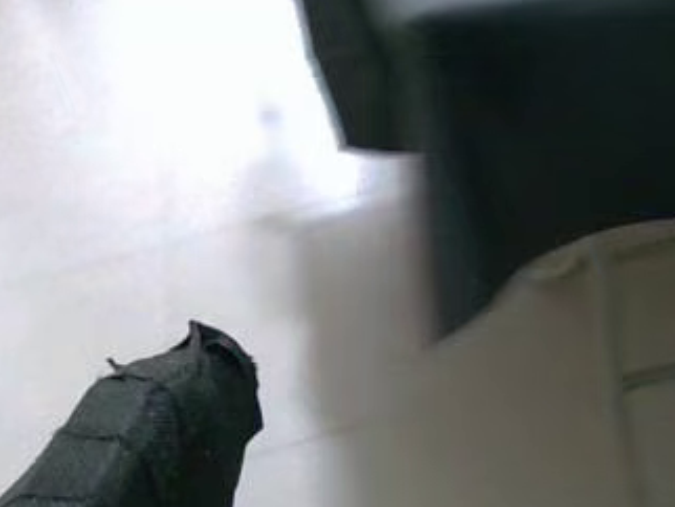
the spot at <434, 97>/the spot at <202, 449> farther from lens - the spot at <434, 97>
closer one (the spot at <208, 367>, the spot at <460, 1>) - the spot at <208, 367>
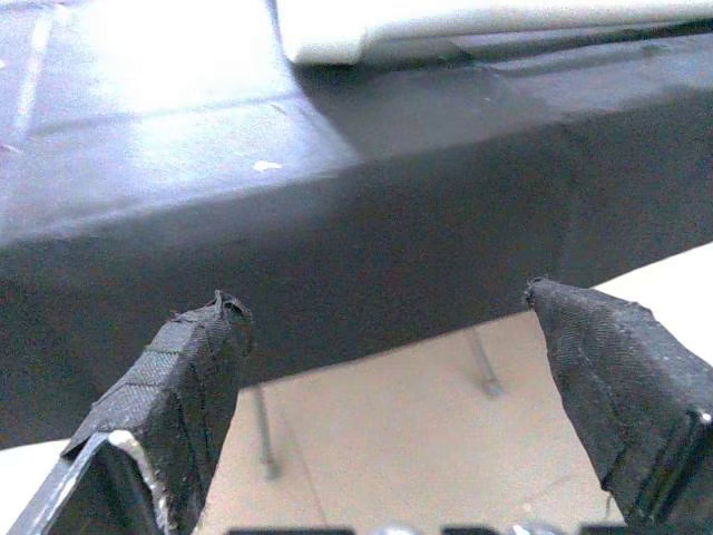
the spot at <310, 430>/the spot at <145, 244> farther from lens - the spot at <310, 430>
closer one (the spot at <690, 395>, the spot at <301, 428>) - the spot at <690, 395>
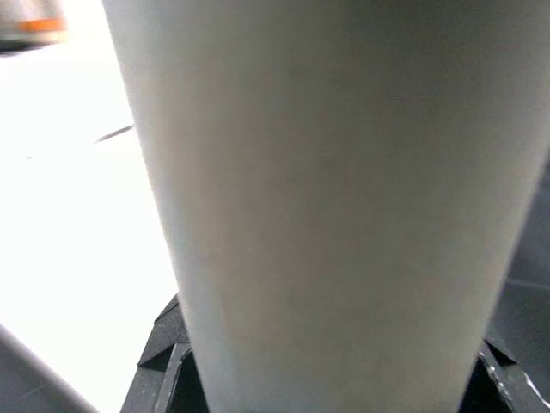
the spot at <97, 303>/the spot at <86, 261> farther from lens - the spot at <86, 261>
closer one (the spot at <172, 320>, the spot at <537, 53>) - the spot at <537, 53>
